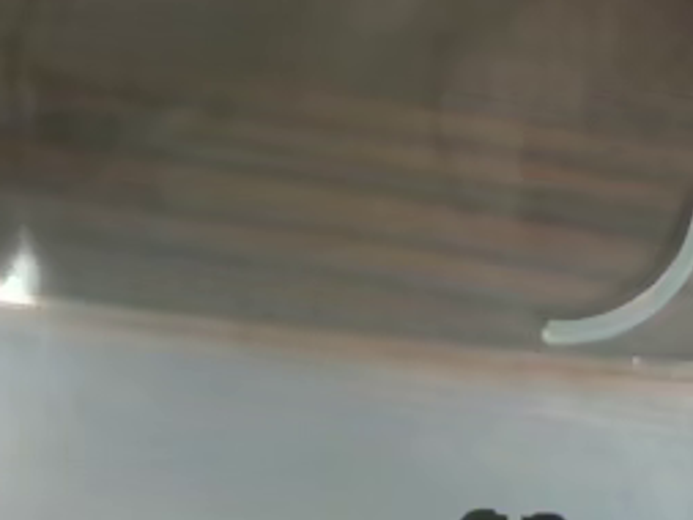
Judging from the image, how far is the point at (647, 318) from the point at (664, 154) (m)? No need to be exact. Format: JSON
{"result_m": 0.03}
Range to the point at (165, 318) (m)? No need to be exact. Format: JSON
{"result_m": 0.20}
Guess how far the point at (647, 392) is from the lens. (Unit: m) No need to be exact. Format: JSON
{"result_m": 0.17}
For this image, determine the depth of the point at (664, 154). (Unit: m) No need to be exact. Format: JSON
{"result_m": 0.15}
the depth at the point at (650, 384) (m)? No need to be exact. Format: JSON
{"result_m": 0.17}
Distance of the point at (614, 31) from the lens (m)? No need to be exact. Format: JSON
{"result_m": 0.15}
